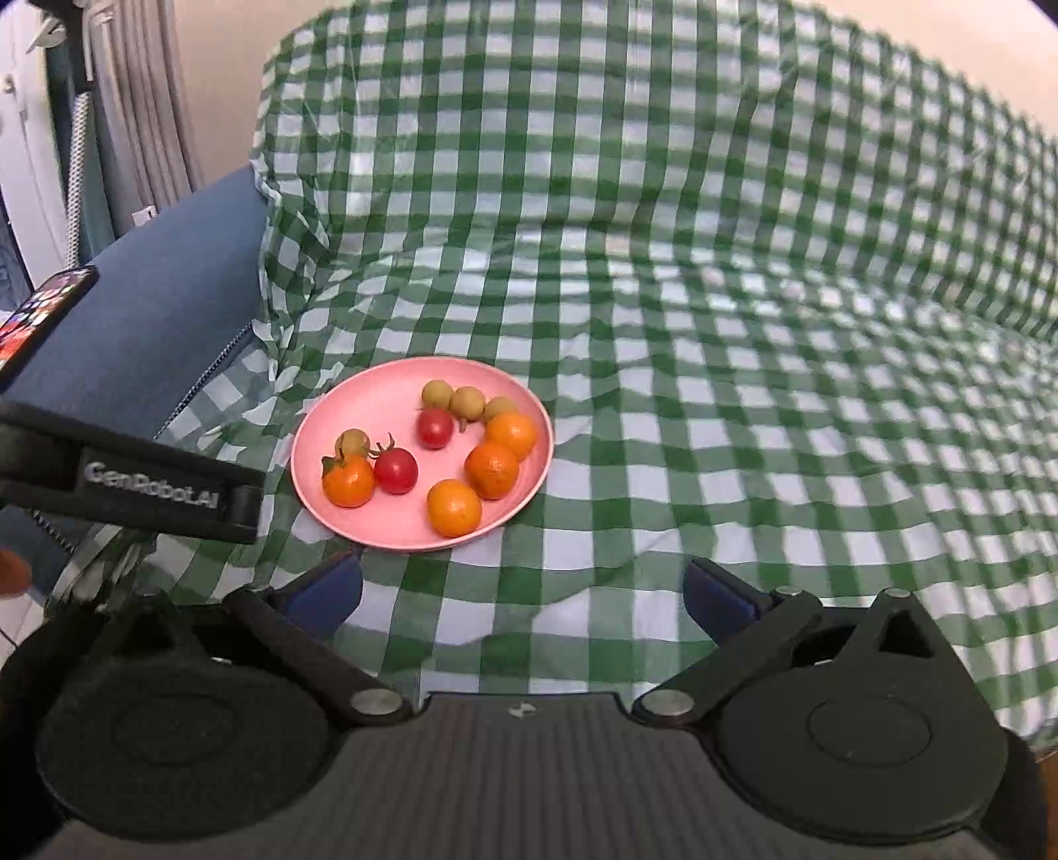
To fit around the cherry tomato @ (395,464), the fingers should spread 3.2 centimeters.
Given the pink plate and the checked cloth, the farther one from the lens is the checked cloth.
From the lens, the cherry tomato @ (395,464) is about 34.2 centimeters away.
